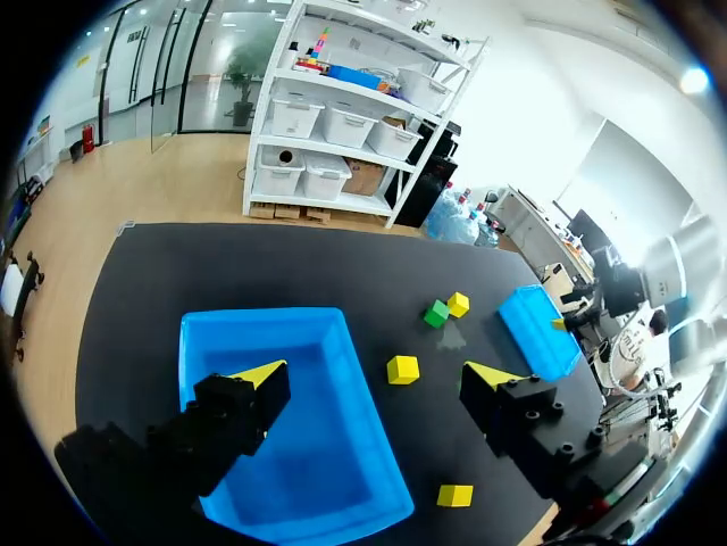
Prompt: Measured from the camera, is the surface at (528, 200) farther than the surface at (350, 163)?
A) Yes
B) No
Response: A)

Prompt: The surface at (408, 415) is how far from the camera?
A) 27 cm
B) 124 cm
C) 58 cm
D) 12 cm
Response: A)

Prompt: What's the spatial distance between the surface at (350, 163) and the surface at (528, 200)?
A) 392 cm
B) 130 cm
C) 226 cm
D) 679 cm
Response: C)

Prompt: Which is at a greater distance from the camera, the surface at (471, 226) or the surface at (535, 182)?
A) the surface at (471, 226)
B) the surface at (535, 182)
Response: B)

